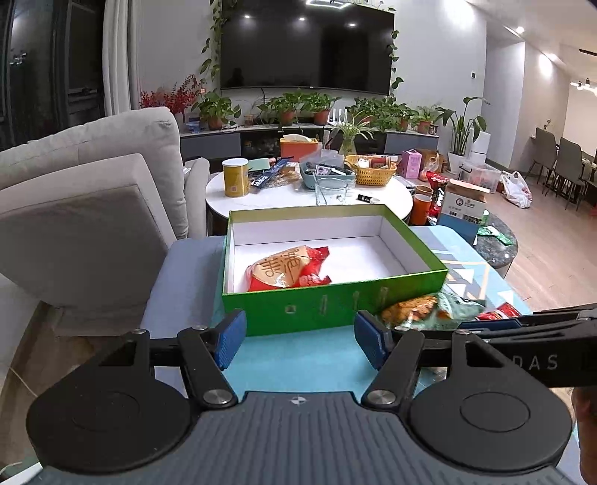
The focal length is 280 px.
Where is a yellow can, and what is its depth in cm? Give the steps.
Location: (236, 177)
Opposite edges: (223, 178), (248, 177)
Size in the image = sqrt((248 - 223)**2 + (178 - 177)**2) = 25 px
Actual size ~ 8.2 cm
Distance = focal length * actual size / size in the image = 280 * 8.2 / 25 = 91.8 cm
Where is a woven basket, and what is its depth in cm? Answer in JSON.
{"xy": [375, 171], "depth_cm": 95.5}
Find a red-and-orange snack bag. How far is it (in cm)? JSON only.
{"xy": [289, 269], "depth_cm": 32.9}
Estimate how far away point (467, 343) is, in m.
0.080
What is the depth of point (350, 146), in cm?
118.0
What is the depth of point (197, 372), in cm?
7.1
